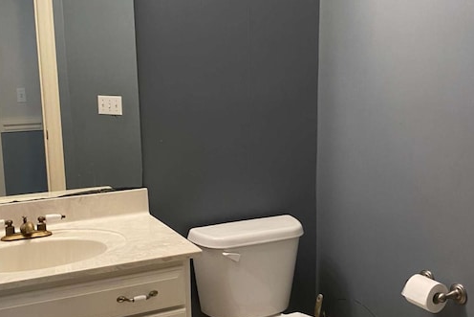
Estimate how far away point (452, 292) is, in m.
2.008
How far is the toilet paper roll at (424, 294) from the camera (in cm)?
201.8
